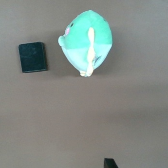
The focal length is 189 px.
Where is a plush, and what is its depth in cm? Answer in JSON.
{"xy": [86, 42], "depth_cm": 37.6}
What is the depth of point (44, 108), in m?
0.601
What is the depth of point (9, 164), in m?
0.655
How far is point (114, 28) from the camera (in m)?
0.538
